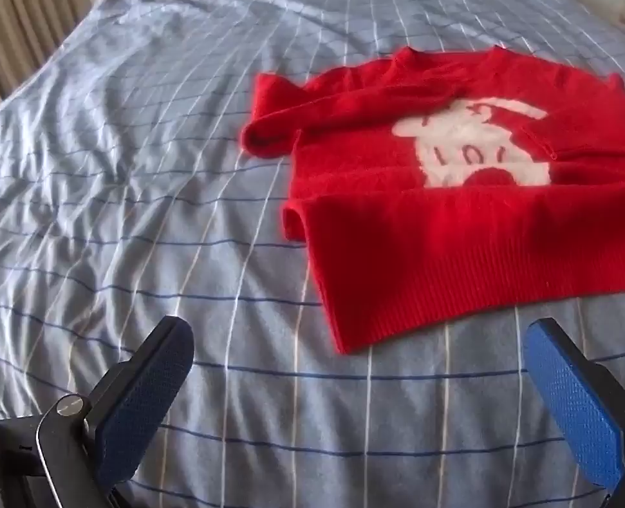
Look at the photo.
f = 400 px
1. In terms of distance to the camera, which is greater: the small red knit sweater at 465,192 or the bed cover at 105,166?
the bed cover
2. Give the 3D distance separating the small red knit sweater at 465,192 and the bed cover at 105,166. (Unit: cm)
40.8cm
3. Let me know how far beyond the point at 606,359 the point at 392,89 sits along the viewing direction. (Unit: cm)
19.4cm
4. Range to the point at 609,108, in cm?
34.0cm
5. Who is nearer to the camera, the point at 464,13 or the point at 407,244?
the point at 407,244
6. Depth reading at the point at 434,93, in cm?
41.1cm
7. How far from the point at 464,13 is the point at 434,93, in cm?
33.2cm
8. Tell me the distance from the camera to the point at 284,477. (Unit: cm)
23.7cm
